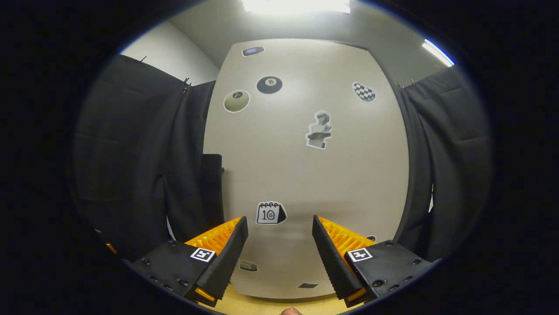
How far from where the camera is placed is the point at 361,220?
14.7cm

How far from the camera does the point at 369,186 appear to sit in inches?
6.02

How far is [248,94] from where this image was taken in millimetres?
188

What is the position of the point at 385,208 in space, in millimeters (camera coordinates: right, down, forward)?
(148, 75, 145)

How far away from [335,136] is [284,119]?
0.072 metres

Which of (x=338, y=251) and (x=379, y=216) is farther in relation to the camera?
(x=379, y=216)

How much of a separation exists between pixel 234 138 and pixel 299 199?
0.403ft

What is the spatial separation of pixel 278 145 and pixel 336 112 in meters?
0.097

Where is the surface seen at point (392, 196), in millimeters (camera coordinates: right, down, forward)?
(160, 57, 146)

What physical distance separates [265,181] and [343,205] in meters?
0.103

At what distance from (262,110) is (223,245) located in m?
0.184

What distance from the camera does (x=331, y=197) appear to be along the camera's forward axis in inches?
6.17

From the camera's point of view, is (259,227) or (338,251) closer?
(338,251)

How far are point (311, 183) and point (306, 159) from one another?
33mm

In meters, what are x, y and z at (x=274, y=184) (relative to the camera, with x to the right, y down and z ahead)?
(-0.008, 0.033, 0.166)

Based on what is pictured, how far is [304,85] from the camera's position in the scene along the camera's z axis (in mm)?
181

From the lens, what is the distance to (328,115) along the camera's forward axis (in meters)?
0.171

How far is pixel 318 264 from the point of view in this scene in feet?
0.463

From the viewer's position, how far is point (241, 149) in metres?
0.176

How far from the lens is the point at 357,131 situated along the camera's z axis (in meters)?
0.164
